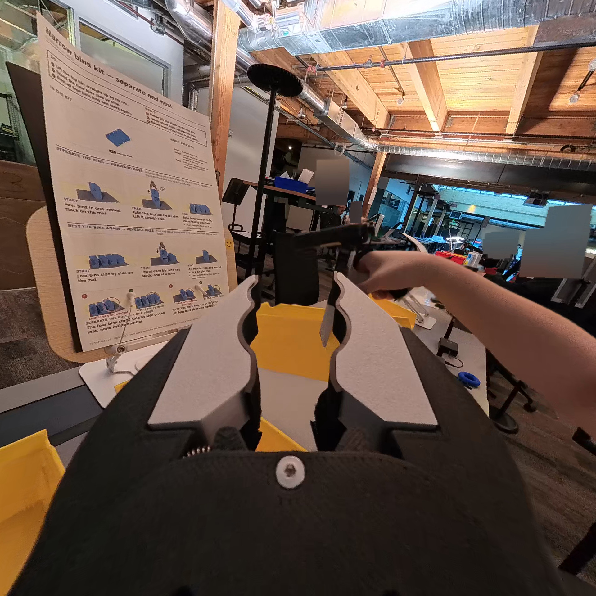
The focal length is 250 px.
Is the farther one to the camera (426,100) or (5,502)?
(426,100)

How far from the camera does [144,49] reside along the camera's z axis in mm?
2990

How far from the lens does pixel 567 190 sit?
4.71 metres

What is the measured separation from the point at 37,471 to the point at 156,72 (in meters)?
4.59

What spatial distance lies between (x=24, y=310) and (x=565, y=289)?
11.666ft

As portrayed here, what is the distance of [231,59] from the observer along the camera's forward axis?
2558 mm

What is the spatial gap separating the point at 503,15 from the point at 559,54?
2.46 m

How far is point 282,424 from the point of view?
50.8 cm

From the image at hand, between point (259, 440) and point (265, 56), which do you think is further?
point (265, 56)

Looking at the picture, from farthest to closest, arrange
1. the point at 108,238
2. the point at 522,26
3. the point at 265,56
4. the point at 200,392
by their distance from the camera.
the point at 265,56
the point at 522,26
the point at 108,238
the point at 200,392

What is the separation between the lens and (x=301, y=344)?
56.7cm

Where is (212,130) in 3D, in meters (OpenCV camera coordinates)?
(-0.933, -1.830, 2.737)

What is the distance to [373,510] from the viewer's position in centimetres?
4.5

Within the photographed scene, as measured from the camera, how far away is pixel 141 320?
0.43 meters

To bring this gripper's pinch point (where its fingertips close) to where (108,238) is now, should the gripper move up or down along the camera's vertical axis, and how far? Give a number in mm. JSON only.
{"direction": "up", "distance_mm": 79}

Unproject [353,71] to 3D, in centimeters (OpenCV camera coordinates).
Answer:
(92.3, -377.8, 416.6)

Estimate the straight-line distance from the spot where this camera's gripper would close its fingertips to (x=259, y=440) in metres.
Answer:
0.30

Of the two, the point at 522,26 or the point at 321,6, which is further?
the point at 321,6

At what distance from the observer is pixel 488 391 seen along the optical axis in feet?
6.99

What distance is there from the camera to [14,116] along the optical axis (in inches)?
151.92

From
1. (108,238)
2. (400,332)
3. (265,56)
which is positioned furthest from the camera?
(265,56)

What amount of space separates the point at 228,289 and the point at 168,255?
158mm

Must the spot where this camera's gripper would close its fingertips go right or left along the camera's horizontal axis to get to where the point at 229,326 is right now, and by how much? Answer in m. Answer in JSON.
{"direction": "left", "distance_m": 0.025}

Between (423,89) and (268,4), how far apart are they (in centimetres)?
252.8

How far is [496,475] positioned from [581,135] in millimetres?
6907

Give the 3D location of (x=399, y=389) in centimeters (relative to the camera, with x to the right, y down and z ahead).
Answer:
(2.9, 2.6, 7.1)

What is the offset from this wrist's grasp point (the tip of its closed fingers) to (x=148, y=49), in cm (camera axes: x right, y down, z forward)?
(-180.5, -299.1, 286.7)
